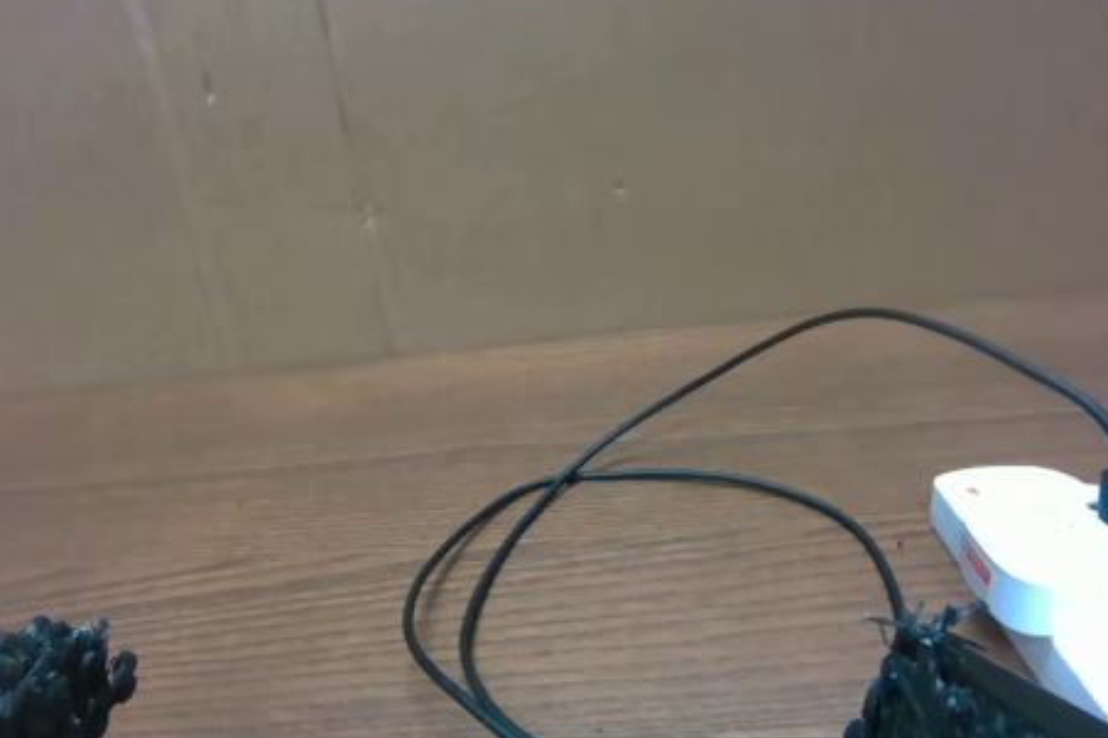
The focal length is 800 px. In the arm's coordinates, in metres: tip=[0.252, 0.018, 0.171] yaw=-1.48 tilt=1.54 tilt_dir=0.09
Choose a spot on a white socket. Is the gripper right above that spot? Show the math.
White socket: at (1094, 589)
Where the gripper would land: below the picture
Gap right in the picture: about 0.182 m
Gap up in the picture: about 0.137 m
Picture right, in the arm's axes = (cos(yaw), sin(yaw)) = (cos(-1.48), sin(-1.48)) = (0.091, -0.996)
Picture up, in the arm's axes = (-sin(yaw), cos(yaw)) = (0.996, 0.091)
Move = gap right * picture right + gap up * picture up = 0.182 * (0.091, -0.996) + 0.137 * (0.996, 0.091) = (0.153, -0.169) m
New position = tip + move = (0.252, 0.018) + (0.153, -0.169) = (0.405, -0.151) m
Length of the move = sqrt(0.153^2 + (-0.169)^2) = 0.228 m
Lined up (within 0.02 m)? 0.228 >= 0.02, so no
